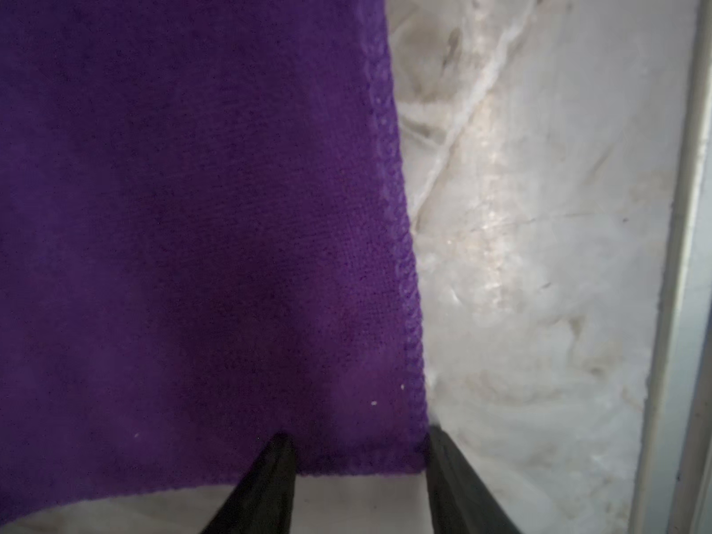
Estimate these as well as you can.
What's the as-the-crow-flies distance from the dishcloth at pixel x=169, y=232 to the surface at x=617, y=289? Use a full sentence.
The distance from the dishcloth at pixel x=169, y=232 to the surface at x=617, y=289 is 114 millimeters.

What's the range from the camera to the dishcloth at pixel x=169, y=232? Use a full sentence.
The distance between the lens and the dishcloth at pixel x=169, y=232 is 73 millimeters.

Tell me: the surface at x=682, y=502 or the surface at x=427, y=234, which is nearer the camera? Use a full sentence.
Measured from the camera, the closer of the surface at x=682, y=502 and the surface at x=427, y=234 is the surface at x=427, y=234.

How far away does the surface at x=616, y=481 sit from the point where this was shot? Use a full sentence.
The depth of the surface at x=616, y=481 is 93 millimeters.

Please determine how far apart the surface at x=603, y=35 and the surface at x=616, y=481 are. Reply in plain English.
Straight-line distance, the surface at x=603, y=35 to the surface at x=616, y=481: 119 millimeters.

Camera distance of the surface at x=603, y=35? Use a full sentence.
The estimated depth of the surface at x=603, y=35 from the camera is 63 millimeters.

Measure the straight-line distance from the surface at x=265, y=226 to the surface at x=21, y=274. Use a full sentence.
Taking depth into account, the surface at x=265, y=226 and the surface at x=21, y=274 are 65 millimeters apart.

